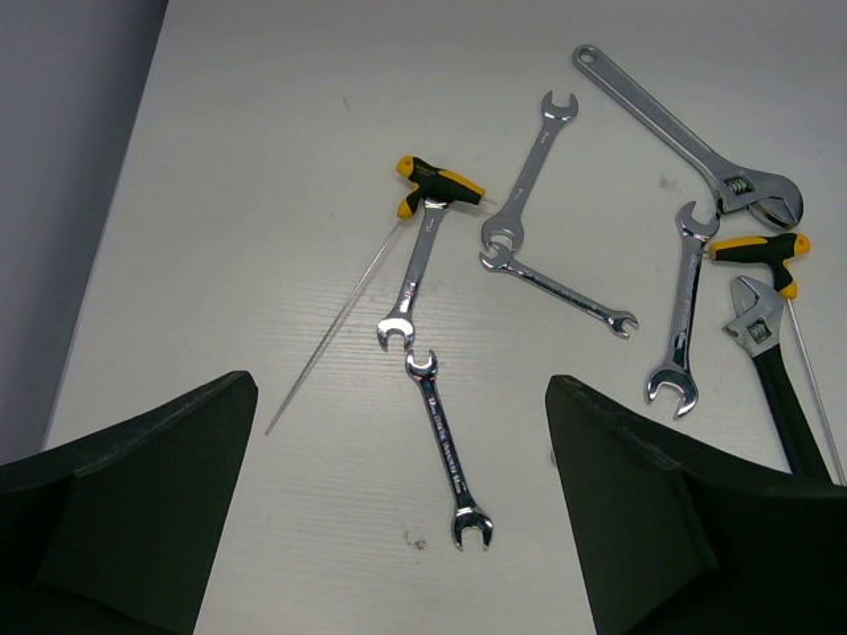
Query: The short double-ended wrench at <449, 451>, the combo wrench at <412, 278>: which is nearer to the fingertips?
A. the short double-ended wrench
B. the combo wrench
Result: A
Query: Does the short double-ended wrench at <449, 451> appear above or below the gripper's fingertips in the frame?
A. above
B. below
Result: B
